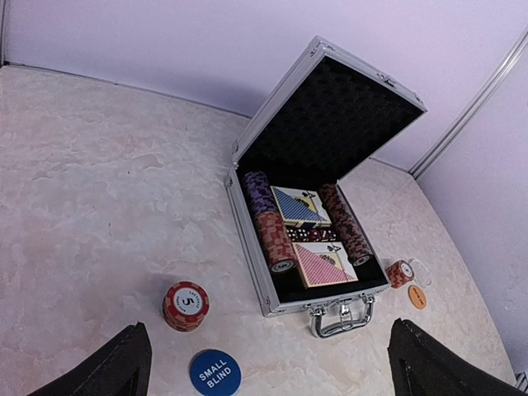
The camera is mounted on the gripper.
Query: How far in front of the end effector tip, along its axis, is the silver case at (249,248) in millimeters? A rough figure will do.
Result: 220 millimetres.
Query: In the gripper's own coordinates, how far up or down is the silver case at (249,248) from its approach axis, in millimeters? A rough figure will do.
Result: Down by 118 millimetres.
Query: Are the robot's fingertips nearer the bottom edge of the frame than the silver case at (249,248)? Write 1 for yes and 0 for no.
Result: 1.
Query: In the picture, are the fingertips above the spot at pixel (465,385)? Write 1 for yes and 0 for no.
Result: 1.
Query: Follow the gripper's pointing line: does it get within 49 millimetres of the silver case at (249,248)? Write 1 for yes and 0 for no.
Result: 0
